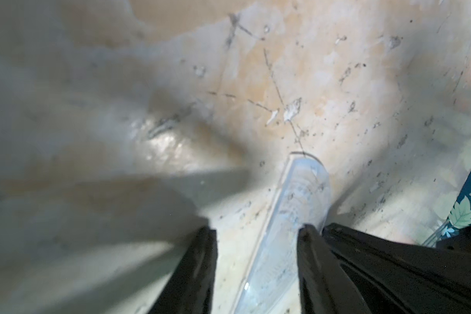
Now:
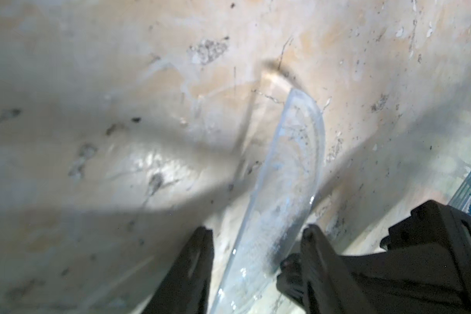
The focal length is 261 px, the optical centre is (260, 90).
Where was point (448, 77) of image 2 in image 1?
[459, 128]
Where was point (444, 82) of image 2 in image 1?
[456, 131]
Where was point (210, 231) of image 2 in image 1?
on the gripper
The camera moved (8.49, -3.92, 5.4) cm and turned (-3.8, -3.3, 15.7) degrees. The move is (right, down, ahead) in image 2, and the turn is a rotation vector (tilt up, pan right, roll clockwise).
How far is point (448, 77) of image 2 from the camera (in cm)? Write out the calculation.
In image 1: (459, 128)
Lens distortion: small
Without the rotation = (459, 128) rotated by (3.8, 3.3, -15.7) degrees = (484, 52)
Disparity in x = 484 - 448 = 36 px
Pixels from centre = 484 - 260 = 224 px
Depth = (focal length * move right - pixels from centre * move ahead) / disparity = (261 * 8.49 - 224 * 5.4) / 36 = (2215.89 - 1209.6) / 36 = 1006.29 / 36 = 28.0 cm
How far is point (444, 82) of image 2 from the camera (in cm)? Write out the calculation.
In image 1: (456, 131)
Lens distortion: small
Without the rotation = (456, 131) rotated by (3.8, 3.3, -15.7) degrees = (482, 56)
Disparity in x = 482 - 444 = 38 px
Pixels from centre = 482 - 260 = 222 px
Depth = (focal length * move right - pixels from centre * move ahead) / disparity = (261 * 8.49 - 222 * 5.4) / 38 = (2215.89 - 1198.8) / 38 = 1017.09 / 38 = 26.8 cm
